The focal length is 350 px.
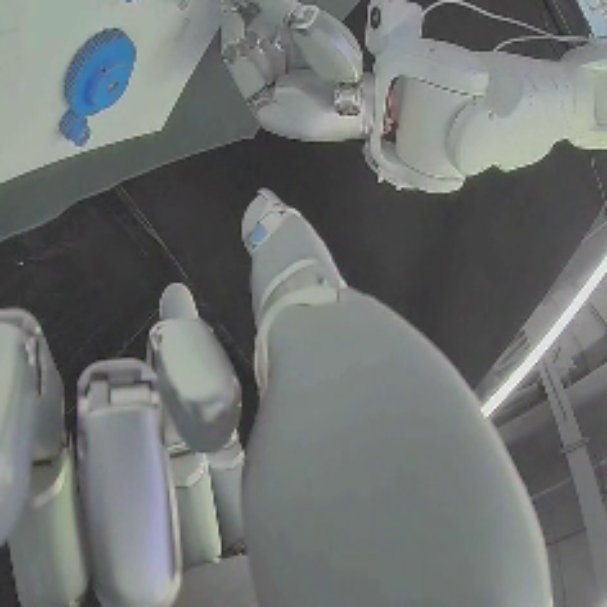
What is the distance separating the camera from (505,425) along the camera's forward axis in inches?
109.53

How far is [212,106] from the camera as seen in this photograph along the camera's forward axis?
1.567ft

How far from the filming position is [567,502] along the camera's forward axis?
2069mm

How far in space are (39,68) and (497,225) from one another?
1.235 meters

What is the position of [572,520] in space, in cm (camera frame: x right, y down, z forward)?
(215.6, 129.9, 204.5)

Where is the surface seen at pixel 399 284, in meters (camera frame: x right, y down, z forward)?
(0.305, -0.051, 1.078)

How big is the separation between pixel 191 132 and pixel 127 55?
271 millimetres

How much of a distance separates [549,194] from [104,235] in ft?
4.670

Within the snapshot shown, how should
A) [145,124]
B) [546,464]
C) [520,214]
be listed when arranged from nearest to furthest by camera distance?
[145,124]
[520,214]
[546,464]

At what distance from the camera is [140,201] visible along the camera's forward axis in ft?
2.791

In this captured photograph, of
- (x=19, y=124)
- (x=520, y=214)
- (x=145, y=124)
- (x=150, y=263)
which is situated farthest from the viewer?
(x=520, y=214)

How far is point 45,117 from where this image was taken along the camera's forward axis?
0.665ft

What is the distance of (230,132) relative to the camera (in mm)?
639

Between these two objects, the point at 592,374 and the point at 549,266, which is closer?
the point at 549,266

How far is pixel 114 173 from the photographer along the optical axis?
0.367m

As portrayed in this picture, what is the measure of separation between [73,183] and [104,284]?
0.494 meters

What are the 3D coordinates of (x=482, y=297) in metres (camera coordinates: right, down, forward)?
(0.629, -0.028, 1.136)

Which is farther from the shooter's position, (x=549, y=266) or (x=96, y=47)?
(x=549, y=266)

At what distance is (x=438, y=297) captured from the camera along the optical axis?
111.1 cm

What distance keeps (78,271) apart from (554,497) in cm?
315.9

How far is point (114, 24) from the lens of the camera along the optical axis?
0.662ft

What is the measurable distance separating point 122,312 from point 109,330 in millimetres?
52

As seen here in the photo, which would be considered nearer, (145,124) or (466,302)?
(145,124)
